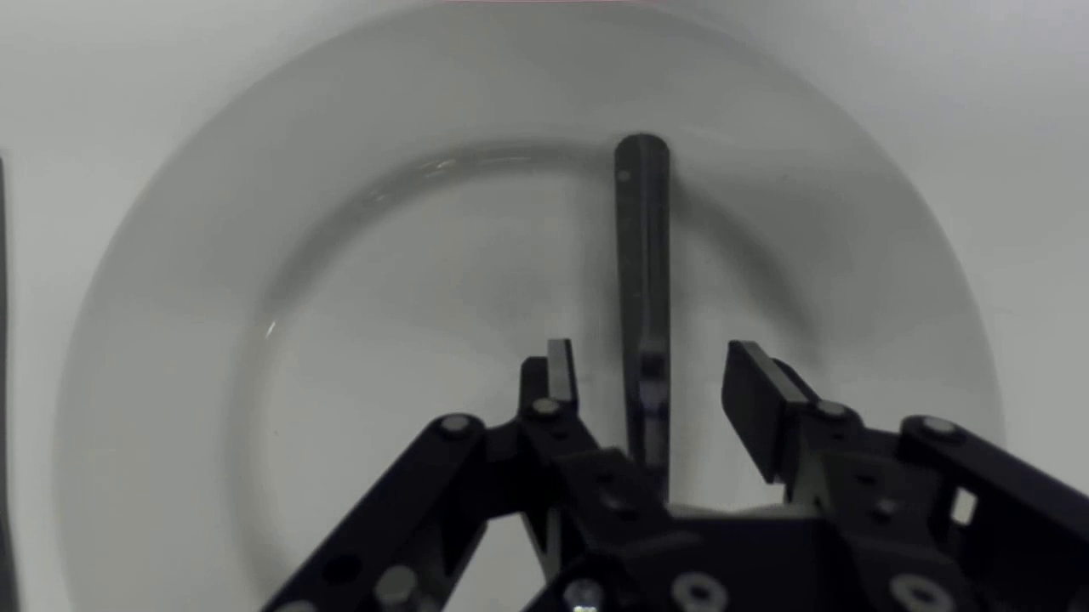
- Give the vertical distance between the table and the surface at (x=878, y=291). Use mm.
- 18 mm.
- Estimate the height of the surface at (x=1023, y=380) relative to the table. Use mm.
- 0 mm.
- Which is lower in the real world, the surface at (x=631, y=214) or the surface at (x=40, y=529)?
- The surface at (x=40, y=529).
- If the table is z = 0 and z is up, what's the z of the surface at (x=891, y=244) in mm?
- 21 mm.
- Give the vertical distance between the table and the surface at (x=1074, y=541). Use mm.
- 96 mm.
